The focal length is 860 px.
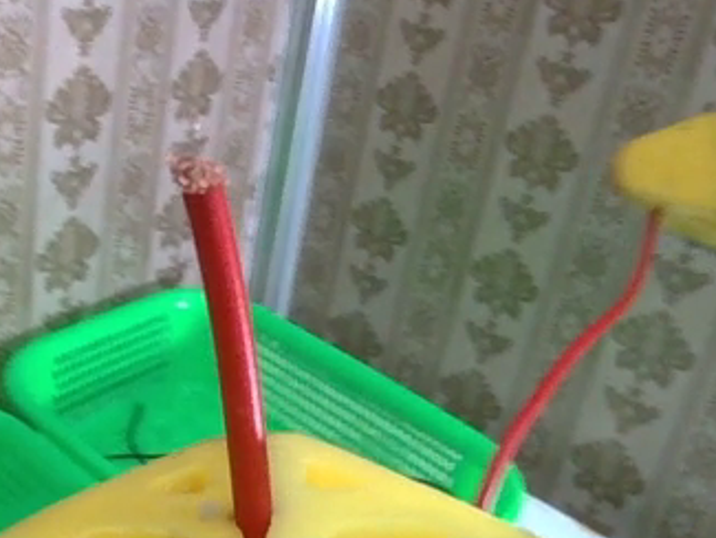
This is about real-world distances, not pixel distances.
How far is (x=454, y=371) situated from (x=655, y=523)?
0.22m

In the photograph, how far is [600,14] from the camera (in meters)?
0.73

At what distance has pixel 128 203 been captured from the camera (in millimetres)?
764

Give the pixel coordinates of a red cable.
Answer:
(232, 364)

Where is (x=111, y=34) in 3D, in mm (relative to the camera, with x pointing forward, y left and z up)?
(660, 199, 189)

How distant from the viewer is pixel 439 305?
901 mm

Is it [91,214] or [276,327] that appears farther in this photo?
[276,327]

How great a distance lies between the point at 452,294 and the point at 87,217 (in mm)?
373

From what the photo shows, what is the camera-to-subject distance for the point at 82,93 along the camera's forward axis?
0.66 metres

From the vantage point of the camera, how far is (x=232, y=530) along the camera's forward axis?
0.245 ft

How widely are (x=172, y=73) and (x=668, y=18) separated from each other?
41.6 centimetres

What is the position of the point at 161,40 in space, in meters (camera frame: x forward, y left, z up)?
(0.714, 0.169, 0.197)

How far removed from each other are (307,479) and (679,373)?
2.499 feet

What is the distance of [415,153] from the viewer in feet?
2.83

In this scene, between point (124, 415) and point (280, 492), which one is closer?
point (280, 492)

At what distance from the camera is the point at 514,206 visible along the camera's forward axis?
2.709ft

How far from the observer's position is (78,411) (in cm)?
75.2

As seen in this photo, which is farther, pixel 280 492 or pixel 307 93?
pixel 307 93
